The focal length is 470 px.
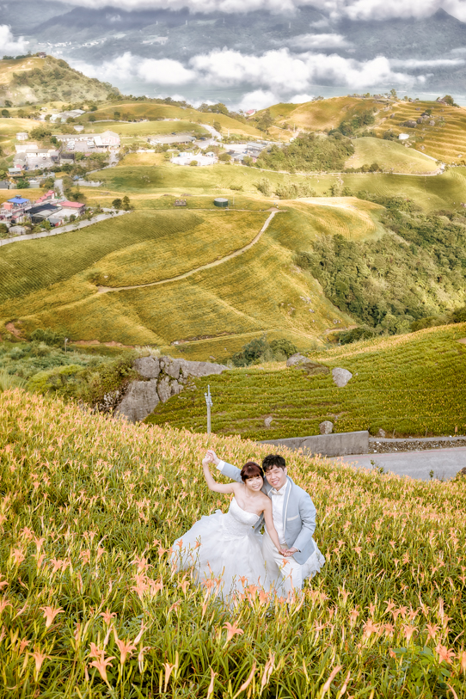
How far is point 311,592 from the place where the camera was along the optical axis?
299cm

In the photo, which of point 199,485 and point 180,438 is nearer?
point 199,485

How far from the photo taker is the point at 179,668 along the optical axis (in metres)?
2.09

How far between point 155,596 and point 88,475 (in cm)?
275

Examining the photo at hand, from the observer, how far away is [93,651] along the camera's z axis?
1621 millimetres

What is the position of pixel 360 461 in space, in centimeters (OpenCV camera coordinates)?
(649, 579, 2431)

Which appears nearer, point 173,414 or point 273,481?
point 273,481

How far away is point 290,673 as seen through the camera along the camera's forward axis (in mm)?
2192

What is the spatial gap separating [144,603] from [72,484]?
92.3 inches

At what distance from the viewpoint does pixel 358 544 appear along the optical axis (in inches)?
181

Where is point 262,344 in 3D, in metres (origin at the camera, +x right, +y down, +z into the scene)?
(4.47, -0.55, 73.08)

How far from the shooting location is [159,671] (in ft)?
6.41

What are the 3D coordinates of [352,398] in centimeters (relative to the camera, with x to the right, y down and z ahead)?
(718, 307, 2897)

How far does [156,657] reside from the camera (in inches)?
84.8

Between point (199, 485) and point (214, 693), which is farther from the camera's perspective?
point (199, 485)

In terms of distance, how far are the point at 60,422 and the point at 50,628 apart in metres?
4.61

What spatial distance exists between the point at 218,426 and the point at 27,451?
2185cm

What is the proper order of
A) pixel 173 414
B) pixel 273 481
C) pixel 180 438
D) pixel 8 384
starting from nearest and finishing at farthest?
pixel 273 481, pixel 180 438, pixel 8 384, pixel 173 414

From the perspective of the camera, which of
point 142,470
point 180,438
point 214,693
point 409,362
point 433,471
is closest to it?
point 214,693

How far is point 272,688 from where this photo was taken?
2.21 metres

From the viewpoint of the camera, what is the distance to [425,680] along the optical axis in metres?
2.30

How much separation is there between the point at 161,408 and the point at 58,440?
2220cm

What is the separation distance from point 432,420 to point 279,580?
25775 mm
